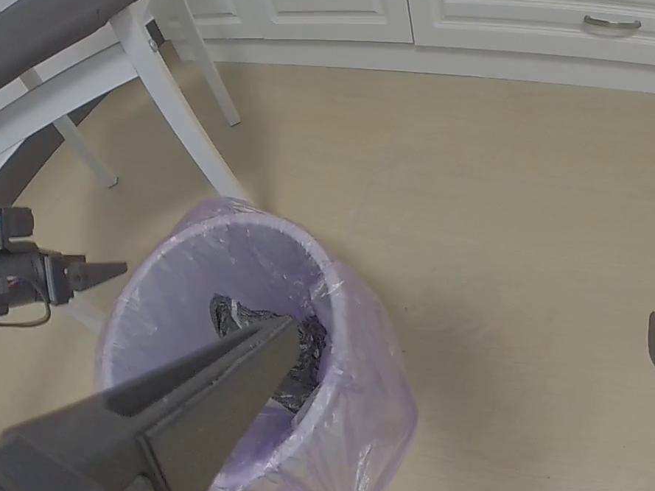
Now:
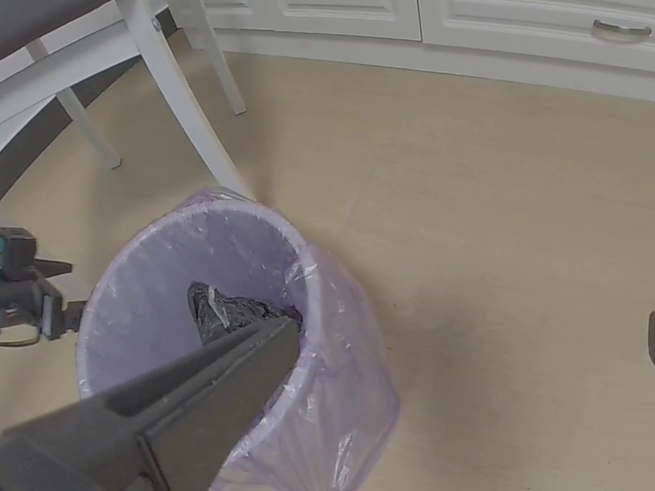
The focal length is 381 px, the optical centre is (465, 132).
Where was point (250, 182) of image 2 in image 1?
[252, 193]
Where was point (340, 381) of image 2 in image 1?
[366, 390]
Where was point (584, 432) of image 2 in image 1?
[597, 420]
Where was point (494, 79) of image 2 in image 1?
[487, 78]
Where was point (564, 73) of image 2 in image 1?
[556, 68]
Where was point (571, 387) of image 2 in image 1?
[581, 377]
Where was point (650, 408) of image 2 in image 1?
out of view
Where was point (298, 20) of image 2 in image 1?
[288, 27]
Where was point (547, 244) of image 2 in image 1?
[549, 240]
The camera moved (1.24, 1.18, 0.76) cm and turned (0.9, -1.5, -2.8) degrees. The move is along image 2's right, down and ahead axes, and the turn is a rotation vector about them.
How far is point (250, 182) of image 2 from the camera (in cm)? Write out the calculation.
Same point in image 1: (252, 193)
Lens distortion: too large to triangulate
Depth ≈ 64.0 cm
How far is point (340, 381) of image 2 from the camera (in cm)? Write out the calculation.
Same point in image 1: (366, 390)
Lens distortion: too large to triangulate
Depth ≈ 21.8 cm
